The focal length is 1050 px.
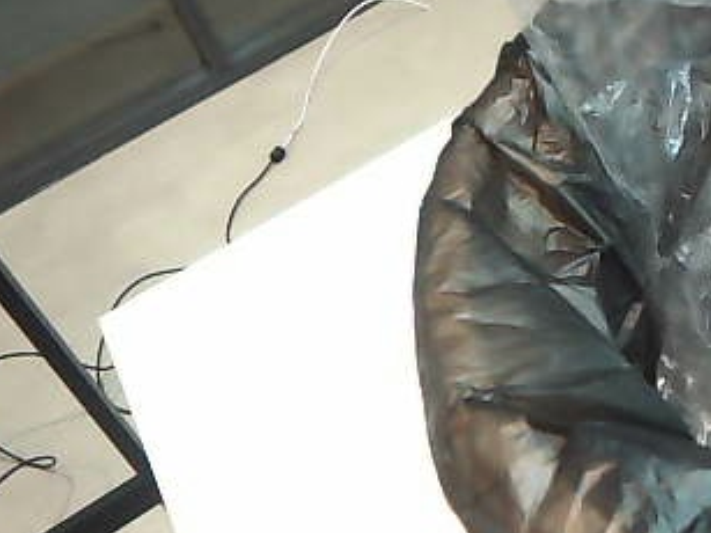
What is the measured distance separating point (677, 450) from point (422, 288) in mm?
63

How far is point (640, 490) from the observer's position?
134 mm

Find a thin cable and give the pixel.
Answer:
(24,462)

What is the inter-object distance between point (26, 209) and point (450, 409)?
2.705m

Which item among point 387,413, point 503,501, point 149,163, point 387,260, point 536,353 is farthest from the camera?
point 149,163

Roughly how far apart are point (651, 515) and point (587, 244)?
85 millimetres

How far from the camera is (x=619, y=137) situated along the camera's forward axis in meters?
0.211

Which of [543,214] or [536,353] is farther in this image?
[543,214]

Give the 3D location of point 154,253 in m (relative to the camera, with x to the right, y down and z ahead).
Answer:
(-0.432, -0.026, 2.340)

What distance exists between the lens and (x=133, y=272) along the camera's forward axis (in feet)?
7.597

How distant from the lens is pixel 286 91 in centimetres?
268.7

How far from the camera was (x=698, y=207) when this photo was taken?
0.221 m

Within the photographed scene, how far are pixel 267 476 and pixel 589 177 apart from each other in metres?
0.367

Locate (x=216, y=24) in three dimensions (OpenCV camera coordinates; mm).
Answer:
(-355, -625, 2813)

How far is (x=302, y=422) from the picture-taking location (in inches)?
22.20

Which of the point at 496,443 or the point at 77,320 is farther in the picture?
the point at 77,320

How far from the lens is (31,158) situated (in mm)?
2789

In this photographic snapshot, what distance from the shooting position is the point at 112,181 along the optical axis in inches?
105.06
